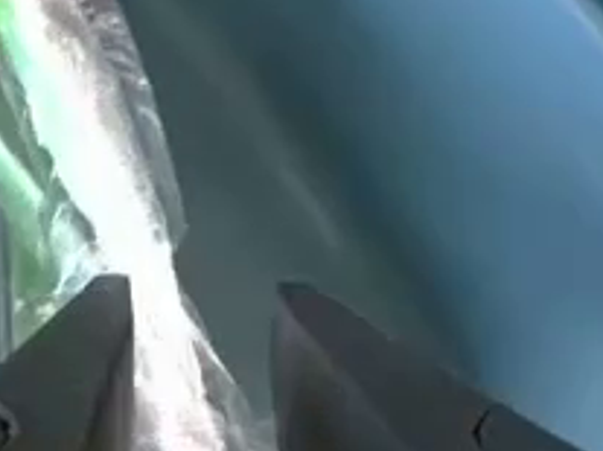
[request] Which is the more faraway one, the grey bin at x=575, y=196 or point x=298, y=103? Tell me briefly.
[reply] point x=298, y=103
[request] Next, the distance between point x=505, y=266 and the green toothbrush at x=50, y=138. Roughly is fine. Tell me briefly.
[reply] Best guess: 8 centimeters.
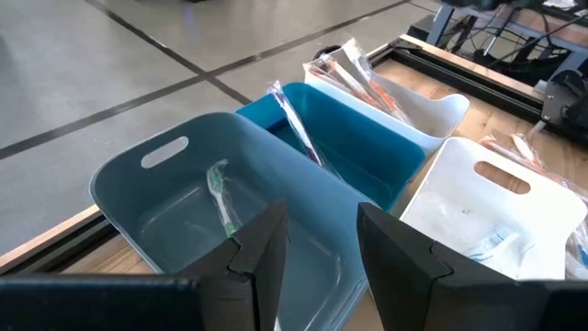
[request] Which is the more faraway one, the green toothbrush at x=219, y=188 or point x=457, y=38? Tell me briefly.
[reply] point x=457, y=38
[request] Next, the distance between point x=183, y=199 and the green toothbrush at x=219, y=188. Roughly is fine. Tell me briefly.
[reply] Best guess: 4 centimeters.
